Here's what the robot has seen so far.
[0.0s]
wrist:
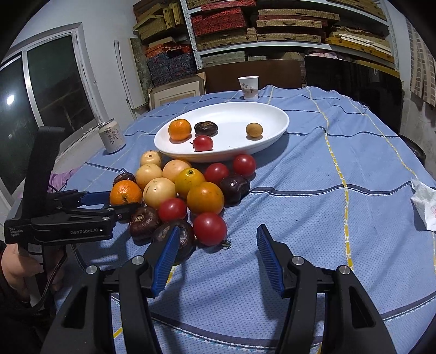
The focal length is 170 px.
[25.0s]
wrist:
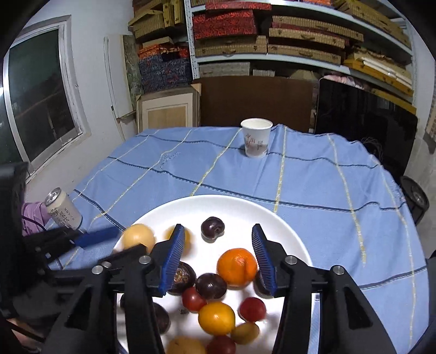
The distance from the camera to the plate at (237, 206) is 24.5 cm.
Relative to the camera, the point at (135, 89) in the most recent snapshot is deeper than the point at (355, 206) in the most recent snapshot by 103.5 cm.
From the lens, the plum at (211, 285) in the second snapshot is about 14.2 cm away.
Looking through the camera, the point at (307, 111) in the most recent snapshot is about 98.2 cm away.
